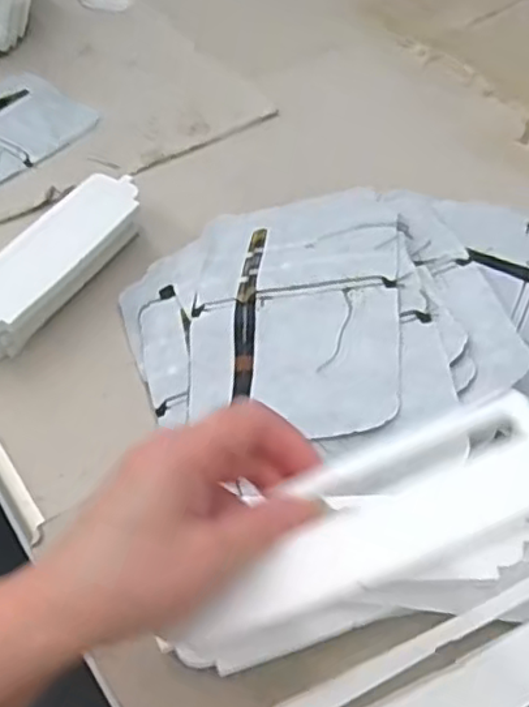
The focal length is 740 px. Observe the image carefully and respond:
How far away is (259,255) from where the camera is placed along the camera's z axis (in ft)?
1.68

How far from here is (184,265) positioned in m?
0.53

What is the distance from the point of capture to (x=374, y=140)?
67.7cm

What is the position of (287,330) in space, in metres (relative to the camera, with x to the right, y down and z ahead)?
(0.013, -0.013, 0.462)

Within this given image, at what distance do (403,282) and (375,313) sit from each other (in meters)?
0.03

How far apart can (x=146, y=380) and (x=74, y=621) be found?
0.789 feet

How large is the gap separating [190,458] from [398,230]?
0.27 meters

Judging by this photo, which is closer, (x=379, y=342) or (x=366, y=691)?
(x=366, y=691)

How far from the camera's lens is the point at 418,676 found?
0.35m

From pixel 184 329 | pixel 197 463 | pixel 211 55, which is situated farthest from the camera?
pixel 211 55

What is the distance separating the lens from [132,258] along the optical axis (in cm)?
56.4

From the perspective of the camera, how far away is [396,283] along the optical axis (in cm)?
46.5

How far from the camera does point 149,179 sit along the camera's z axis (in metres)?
0.60

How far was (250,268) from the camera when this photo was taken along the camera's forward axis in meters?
0.51

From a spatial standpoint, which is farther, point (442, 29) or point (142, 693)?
point (442, 29)

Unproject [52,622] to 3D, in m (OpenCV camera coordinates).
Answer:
(-0.076, 0.096, 0.248)

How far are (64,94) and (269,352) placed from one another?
1.290ft

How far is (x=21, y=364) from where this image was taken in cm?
48.8

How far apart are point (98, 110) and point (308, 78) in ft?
0.64

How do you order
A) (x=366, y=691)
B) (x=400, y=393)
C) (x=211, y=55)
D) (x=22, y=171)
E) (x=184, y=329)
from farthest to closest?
(x=211, y=55), (x=22, y=171), (x=184, y=329), (x=400, y=393), (x=366, y=691)

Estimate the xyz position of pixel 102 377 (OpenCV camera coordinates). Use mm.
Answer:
(-107, 16, 480)

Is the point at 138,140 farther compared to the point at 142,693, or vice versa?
the point at 138,140

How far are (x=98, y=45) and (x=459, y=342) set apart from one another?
52.2 centimetres
